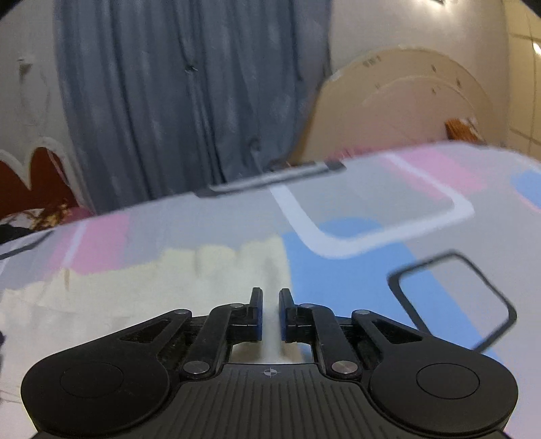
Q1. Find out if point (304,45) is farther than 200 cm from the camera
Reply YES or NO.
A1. NO

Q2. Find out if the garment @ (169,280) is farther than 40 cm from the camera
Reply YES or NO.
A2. NO

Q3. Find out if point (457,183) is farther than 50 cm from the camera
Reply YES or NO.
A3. NO

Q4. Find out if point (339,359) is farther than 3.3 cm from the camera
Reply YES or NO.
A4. YES

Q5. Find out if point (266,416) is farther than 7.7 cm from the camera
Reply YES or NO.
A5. NO

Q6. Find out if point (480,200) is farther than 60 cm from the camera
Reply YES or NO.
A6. NO

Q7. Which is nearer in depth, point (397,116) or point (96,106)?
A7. Of point (96,106) and point (397,116), the one nearer the lens is point (96,106).

